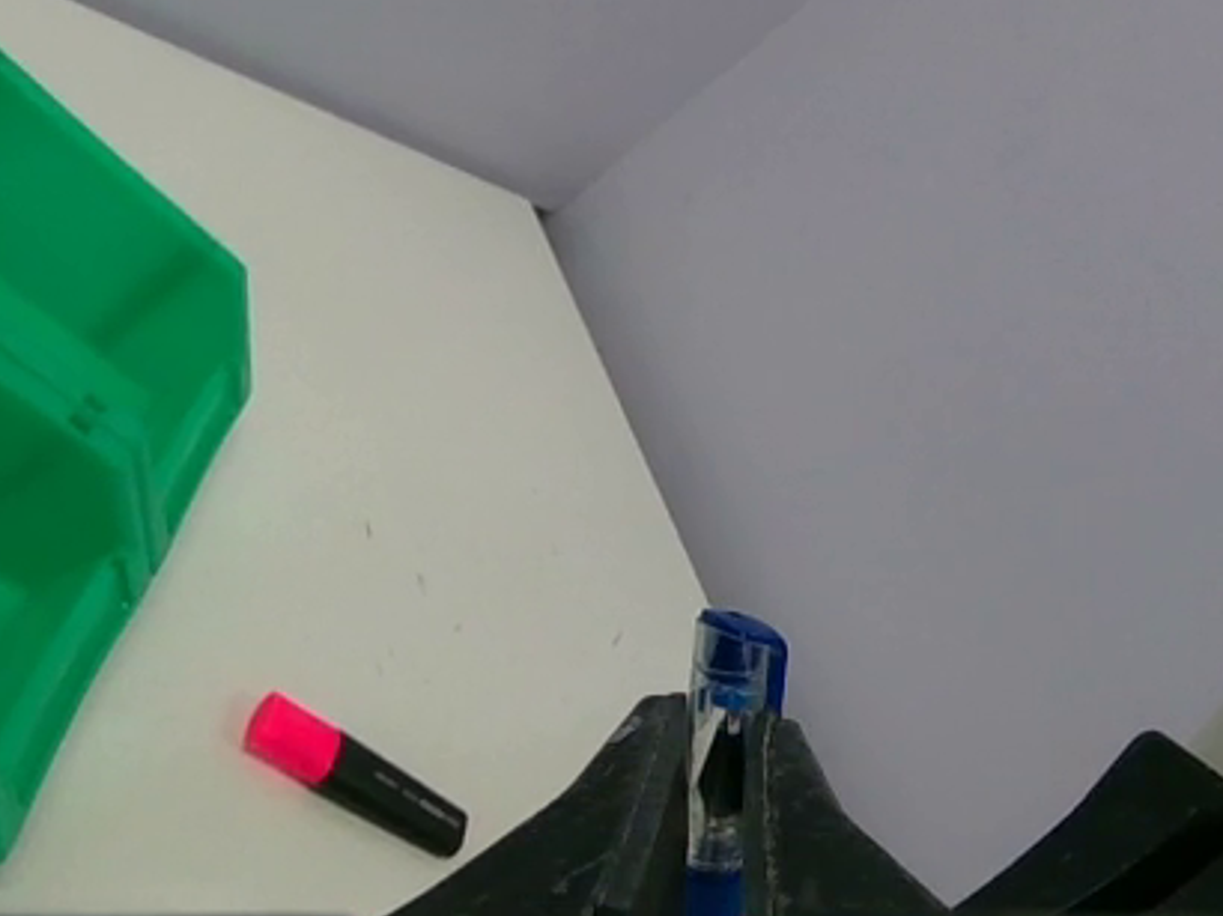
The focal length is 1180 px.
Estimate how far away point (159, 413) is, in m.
0.470
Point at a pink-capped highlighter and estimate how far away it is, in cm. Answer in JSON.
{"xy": [290, 738], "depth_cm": 45.7}
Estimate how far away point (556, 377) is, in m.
0.791
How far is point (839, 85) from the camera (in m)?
0.804
